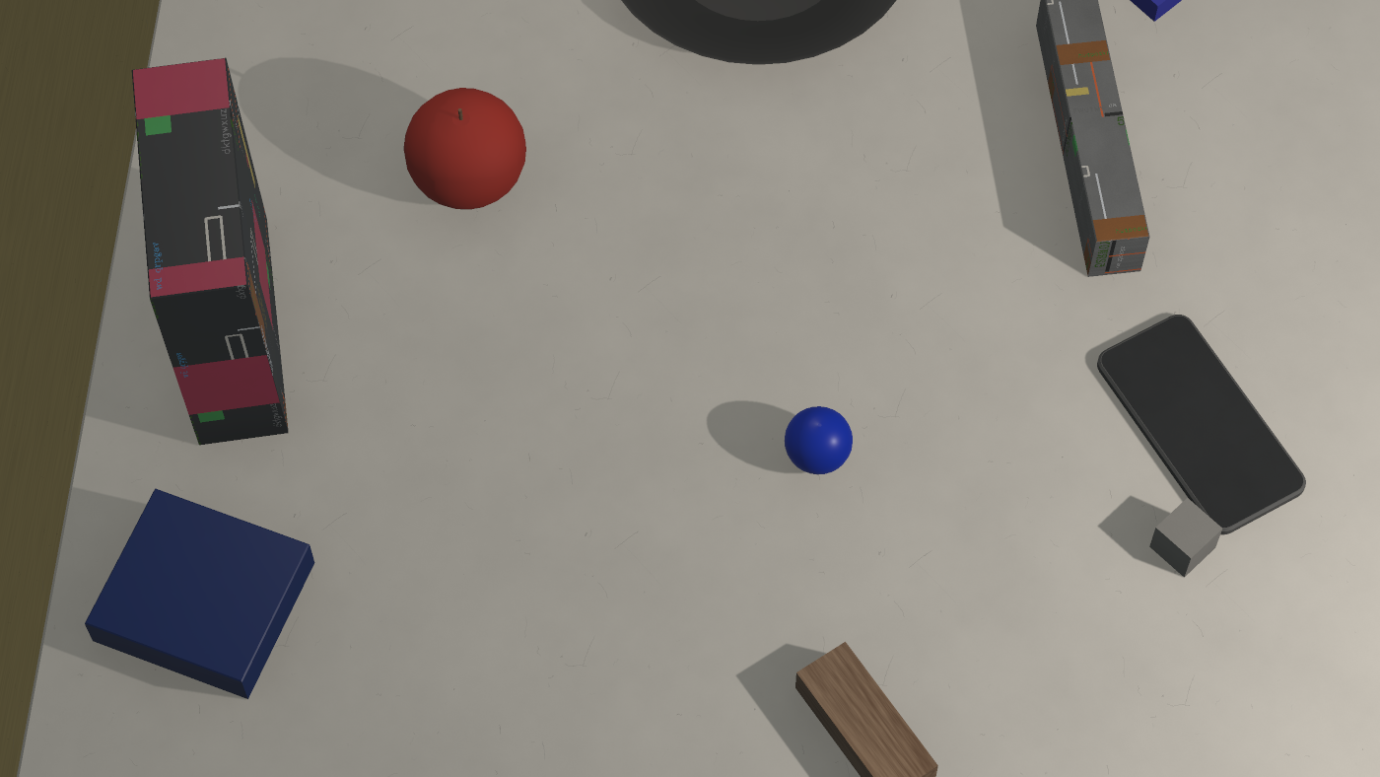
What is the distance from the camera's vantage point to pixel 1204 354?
192.2cm

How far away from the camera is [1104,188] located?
193.4 cm

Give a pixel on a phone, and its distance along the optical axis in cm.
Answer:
[1201,423], 189.9 cm

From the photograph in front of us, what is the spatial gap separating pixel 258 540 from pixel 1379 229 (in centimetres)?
75.6

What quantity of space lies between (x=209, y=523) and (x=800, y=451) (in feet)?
1.21

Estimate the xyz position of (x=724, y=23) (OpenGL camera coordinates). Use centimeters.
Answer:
(2.4, 24.8, -204.2)

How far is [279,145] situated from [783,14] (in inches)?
13.89

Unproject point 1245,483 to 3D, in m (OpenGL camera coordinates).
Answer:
(0.348, -0.060, -1.880)

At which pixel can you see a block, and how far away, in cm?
(1186, 537), 184.0 cm

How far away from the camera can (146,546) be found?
6.037 ft

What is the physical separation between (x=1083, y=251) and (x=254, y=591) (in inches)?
22.81

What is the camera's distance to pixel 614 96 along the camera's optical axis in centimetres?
202.3

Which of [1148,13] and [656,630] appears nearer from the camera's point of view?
[656,630]

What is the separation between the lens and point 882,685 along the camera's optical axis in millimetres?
1828

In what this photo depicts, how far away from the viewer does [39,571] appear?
276.1 cm

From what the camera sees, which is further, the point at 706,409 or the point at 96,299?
the point at 96,299

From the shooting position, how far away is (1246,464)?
1886 mm

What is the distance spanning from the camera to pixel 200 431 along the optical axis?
6.191ft

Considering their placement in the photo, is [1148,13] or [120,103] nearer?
[1148,13]
